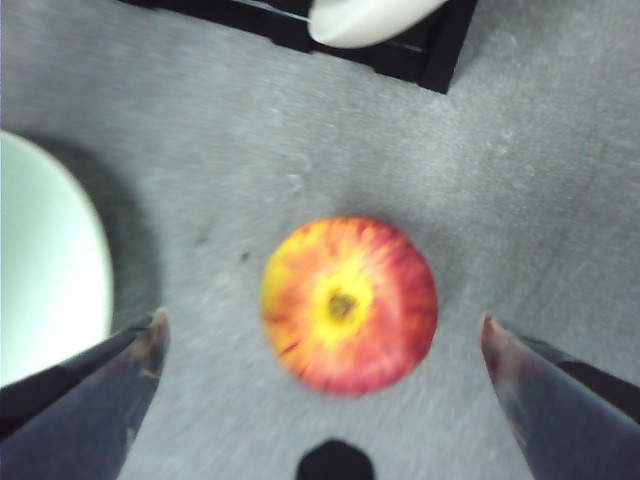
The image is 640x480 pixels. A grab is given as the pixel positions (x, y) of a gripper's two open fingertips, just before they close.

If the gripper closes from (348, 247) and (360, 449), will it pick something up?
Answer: No

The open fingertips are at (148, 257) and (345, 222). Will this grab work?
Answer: No

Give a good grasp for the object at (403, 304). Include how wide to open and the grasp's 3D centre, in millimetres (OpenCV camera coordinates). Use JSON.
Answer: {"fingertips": [[246, 325], [453, 289]], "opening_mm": 87, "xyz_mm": [9, 29, 187]}

